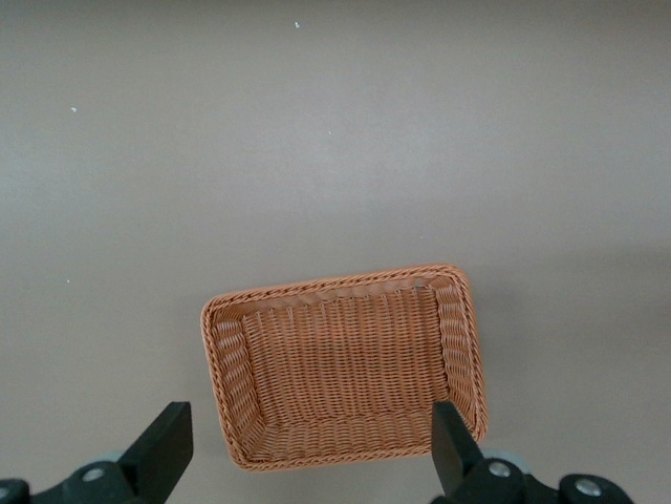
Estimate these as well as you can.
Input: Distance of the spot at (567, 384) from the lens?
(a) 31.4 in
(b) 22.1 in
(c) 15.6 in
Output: (b)
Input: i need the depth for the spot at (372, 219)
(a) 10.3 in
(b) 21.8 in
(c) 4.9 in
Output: (b)
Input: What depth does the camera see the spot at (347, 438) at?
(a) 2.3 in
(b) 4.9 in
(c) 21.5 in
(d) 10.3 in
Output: (c)
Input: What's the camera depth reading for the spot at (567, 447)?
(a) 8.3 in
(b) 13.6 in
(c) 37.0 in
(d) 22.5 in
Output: (d)
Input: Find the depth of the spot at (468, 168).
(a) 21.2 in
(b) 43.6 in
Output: (a)
